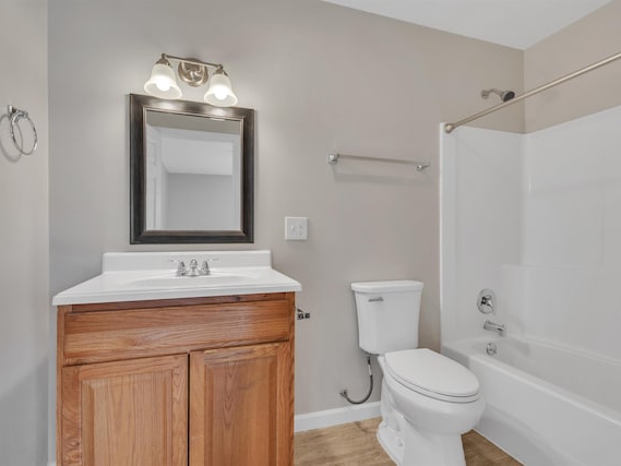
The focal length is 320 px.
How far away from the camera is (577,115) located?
1953mm

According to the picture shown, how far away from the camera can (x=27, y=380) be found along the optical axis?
1.22 m

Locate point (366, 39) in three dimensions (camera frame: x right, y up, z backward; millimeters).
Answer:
(316, 1104, -1818)

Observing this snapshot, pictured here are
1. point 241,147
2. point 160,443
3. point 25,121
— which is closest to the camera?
point 160,443

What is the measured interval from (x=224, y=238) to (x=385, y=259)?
3.01 ft

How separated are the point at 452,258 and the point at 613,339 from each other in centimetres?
89

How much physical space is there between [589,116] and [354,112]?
1397 mm

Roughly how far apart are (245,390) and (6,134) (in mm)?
1186

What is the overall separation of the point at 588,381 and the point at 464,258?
884mm

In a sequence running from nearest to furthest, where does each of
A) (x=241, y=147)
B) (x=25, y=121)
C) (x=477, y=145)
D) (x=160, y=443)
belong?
(x=160, y=443), (x=25, y=121), (x=241, y=147), (x=477, y=145)

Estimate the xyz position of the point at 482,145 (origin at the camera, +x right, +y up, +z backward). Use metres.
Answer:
(1.12, 0.57, -2.07)

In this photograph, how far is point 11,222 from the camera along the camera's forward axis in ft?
3.61

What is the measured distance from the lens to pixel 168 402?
1.00 m

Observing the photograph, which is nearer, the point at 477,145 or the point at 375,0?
the point at 375,0

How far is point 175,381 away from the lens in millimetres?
1010

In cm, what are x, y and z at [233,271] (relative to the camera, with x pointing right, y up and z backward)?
(-37, -18, -151)

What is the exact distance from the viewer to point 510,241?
7.06 ft

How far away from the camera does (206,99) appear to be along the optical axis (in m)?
1.49

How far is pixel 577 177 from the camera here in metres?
1.92

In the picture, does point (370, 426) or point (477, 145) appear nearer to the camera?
point (370, 426)

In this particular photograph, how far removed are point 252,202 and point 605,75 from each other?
2.13 metres

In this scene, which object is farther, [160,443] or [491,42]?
[491,42]

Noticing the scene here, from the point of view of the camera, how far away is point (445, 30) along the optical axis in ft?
6.53
